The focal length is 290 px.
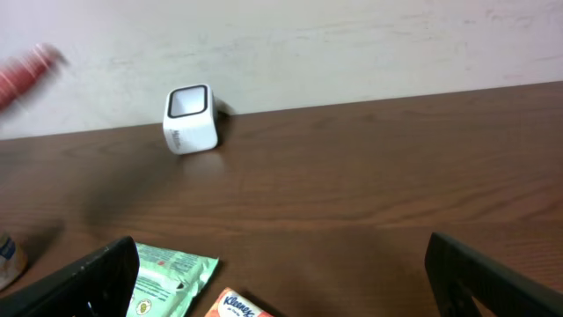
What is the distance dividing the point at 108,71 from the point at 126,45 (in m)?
0.076

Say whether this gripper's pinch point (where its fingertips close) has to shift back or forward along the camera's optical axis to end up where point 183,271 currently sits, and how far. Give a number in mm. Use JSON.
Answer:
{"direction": "forward", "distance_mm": 169}

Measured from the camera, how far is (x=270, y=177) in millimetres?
407

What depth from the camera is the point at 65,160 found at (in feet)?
1.843

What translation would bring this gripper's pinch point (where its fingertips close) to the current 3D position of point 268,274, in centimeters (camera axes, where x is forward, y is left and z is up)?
(18.0, 1.0, -7.8)

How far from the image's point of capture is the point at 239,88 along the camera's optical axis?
0.590 metres

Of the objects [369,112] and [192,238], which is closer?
[192,238]

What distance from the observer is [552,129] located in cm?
39.8

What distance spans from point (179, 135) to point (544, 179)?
499 mm

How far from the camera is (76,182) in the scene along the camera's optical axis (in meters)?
0.481

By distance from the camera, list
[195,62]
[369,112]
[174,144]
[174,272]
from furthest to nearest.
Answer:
1. [195,62]
2. [369,112]
3. [174,144]
4. [174,272]

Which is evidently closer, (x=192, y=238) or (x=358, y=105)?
(x=192, y=238)

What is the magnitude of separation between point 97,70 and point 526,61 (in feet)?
2.758

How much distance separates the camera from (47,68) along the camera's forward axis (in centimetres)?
26.2

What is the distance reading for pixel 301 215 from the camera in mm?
335

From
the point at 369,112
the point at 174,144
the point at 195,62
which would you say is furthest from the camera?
the point at 195,62

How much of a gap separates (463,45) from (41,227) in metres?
0.738

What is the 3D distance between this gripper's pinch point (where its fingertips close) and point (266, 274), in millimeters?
197

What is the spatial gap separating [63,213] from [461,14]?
714 millimetres

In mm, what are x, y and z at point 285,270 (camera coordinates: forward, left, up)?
(275, -6, -109)

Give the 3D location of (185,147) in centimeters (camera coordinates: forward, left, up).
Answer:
(49.1, 16.1, 1.7)

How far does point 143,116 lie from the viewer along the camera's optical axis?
25.41 inches

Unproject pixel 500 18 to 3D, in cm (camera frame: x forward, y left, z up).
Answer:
(48.7, -38.2, 24.0)

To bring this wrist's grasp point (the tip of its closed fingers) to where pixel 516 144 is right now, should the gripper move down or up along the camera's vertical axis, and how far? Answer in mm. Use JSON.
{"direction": "up", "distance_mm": 52}

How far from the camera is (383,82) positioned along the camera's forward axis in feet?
1.826

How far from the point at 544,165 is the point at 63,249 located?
0.593m
